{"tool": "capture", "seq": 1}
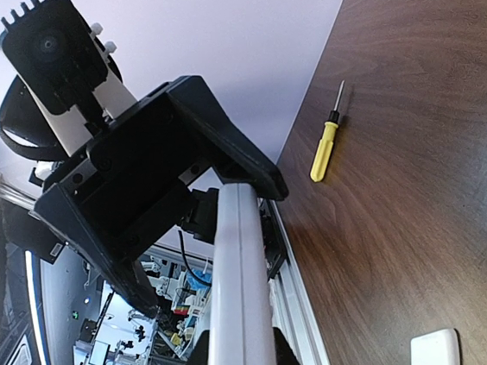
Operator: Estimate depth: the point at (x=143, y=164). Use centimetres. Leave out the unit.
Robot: 15.4
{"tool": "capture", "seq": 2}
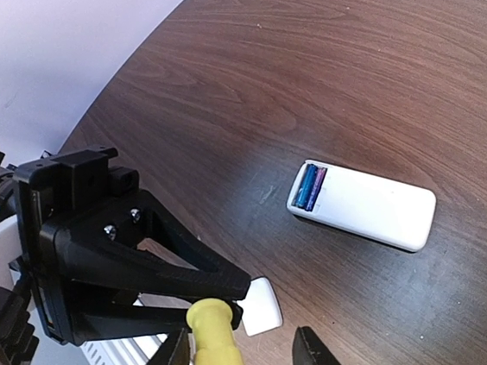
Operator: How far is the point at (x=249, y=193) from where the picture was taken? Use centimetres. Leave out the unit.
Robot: 31.0
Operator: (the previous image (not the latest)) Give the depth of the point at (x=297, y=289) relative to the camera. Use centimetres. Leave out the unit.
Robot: 35.1
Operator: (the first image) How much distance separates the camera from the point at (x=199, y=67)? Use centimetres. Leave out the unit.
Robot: 59.8
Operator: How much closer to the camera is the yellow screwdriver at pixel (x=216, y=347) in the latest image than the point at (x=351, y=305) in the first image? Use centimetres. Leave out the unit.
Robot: 15.4
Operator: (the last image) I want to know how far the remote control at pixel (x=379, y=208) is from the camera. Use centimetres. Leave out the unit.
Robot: 23.1
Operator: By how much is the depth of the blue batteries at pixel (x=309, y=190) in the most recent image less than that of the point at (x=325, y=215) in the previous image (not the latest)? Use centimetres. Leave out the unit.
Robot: 7.9
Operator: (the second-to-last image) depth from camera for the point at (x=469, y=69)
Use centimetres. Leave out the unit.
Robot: 17.3
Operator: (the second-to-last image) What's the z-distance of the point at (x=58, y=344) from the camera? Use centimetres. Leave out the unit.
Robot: 347.0
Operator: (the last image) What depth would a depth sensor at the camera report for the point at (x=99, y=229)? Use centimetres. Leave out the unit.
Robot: 11.2
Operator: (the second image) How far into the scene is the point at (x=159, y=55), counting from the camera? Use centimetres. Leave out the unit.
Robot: 50.6
